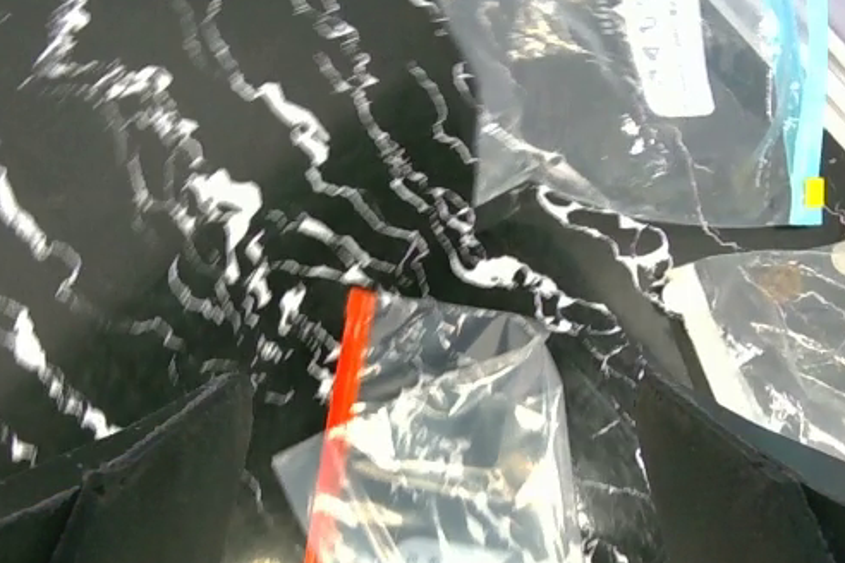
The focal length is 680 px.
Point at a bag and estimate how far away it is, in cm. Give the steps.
Location: (639, 26)
Edge pixels: (466, 55), (826, 55)
Size in the image = 826 − 466 = 360 px
Actual size ≈ 17.0 cm
Distance = focal length × actual size ÷ size in the image = 680 × 17.0 ÷ 360 = 32.1 cm
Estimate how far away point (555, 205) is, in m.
0.341
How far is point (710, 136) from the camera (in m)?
0.312
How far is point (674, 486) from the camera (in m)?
0.127
